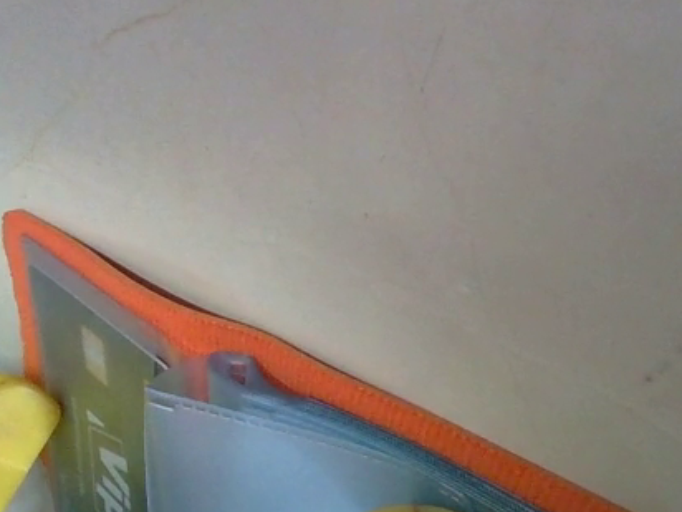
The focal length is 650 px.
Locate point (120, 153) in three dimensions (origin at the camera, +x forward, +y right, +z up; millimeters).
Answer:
(117, -37, 17)

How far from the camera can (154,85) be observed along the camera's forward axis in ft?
0.346

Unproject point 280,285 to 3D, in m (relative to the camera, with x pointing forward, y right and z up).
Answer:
(0.102, -0.009, -0.005)

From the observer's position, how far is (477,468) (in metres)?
0.086

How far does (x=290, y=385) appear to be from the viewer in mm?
104

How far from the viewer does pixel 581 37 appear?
2.47 inches

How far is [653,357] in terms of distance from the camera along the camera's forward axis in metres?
0.067

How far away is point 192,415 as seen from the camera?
0.108 m

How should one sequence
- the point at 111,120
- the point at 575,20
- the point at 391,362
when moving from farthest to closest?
the point at 111,120
the point at 391,362
the point at 575,20

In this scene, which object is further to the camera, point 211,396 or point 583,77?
point 211,396

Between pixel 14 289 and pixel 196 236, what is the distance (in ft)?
0.228

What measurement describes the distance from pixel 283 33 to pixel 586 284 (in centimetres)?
4.9

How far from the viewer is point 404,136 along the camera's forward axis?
0.079 metres

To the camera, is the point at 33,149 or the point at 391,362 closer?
the point at 391,362

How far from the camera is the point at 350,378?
9.7 cm

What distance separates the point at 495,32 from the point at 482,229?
0.071 feet

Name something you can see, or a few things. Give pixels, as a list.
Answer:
- clear sleeves (262, 487)
